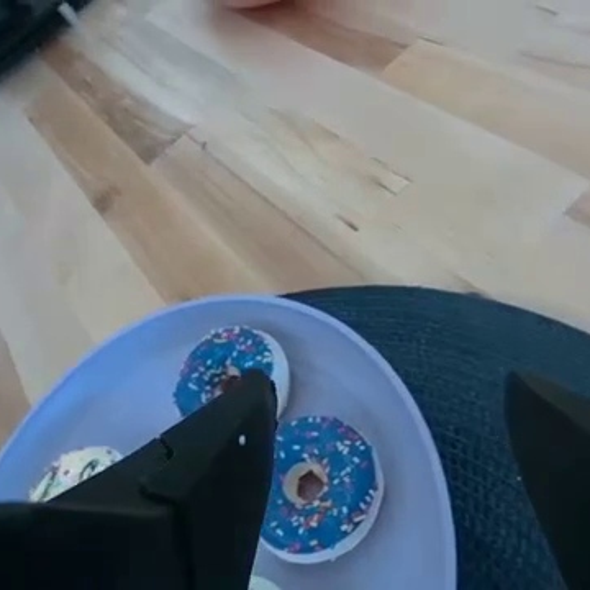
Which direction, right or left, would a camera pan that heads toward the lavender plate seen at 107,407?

Left

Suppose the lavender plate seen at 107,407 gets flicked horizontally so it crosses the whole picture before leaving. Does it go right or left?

Right

